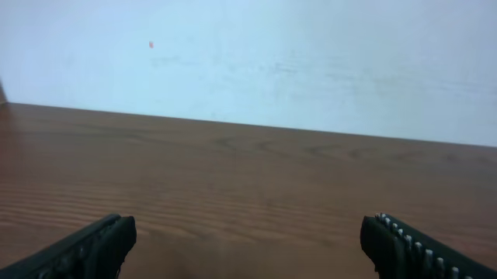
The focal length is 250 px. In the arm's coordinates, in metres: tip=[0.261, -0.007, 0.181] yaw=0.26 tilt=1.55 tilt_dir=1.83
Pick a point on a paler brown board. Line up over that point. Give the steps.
Paler brown board: pixel (249, 198)
Where the gripper would land: below the picture
Gap right in the picture ≈ 0.021 m
Gap up in the picture ≈ 0.244 m
Picture right, in the arm's axes = (cos(yaw), sin(yaw)) = (cos(0.26), sin(0.26)) = (0.966, 0.257)
Picture up, in the arm's axes = (-sin(yaw), cos(yaw)) = (-0.257, 0.966)
Move = gap right × picture right + gap up × picture up = 0.021 × (0.966, 0.257) + 0.244 × (-0.257, 0.966) = (-0.042, 0.241) m
Target = tip + move = (0.261, -0.007) + (-0.042, 0.241) = (0.219, 0.234) m
Distance to move = √((-0.042)² + 0.241²) = 0.245 m
Lined up to begin with (within 0.02 m)? 0.245 ≥ 0.02, so no
